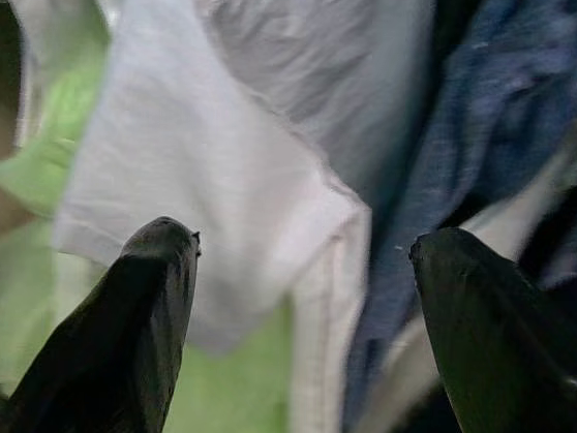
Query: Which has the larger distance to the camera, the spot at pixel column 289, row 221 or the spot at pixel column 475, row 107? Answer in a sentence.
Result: The spot at pixel column 289, row 221, it's more distant.
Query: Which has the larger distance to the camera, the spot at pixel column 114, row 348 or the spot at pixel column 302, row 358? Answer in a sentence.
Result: The spot at pixel column 302, row 358, it's more distant.
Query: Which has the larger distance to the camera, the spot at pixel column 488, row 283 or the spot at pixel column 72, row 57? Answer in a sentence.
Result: The spot at pixel column 72, row 57, it's more distant.
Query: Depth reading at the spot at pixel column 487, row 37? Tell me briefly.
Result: 15.7 cm.
